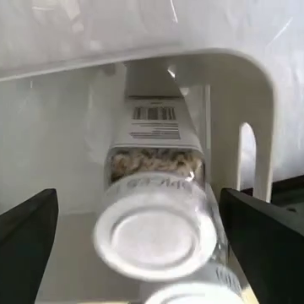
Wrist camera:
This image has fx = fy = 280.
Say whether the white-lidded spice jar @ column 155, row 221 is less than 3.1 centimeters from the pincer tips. yes
